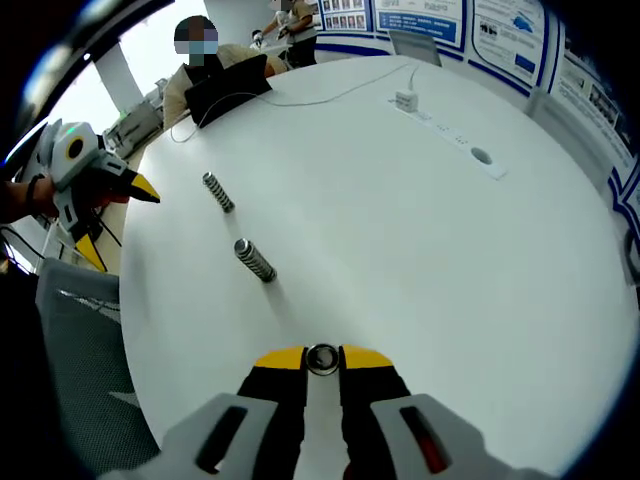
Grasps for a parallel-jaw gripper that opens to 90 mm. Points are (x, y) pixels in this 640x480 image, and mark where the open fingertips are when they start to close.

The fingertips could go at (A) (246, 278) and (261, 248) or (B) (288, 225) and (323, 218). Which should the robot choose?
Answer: A

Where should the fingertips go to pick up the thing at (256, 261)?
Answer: [[242, 279], [273, 248]]

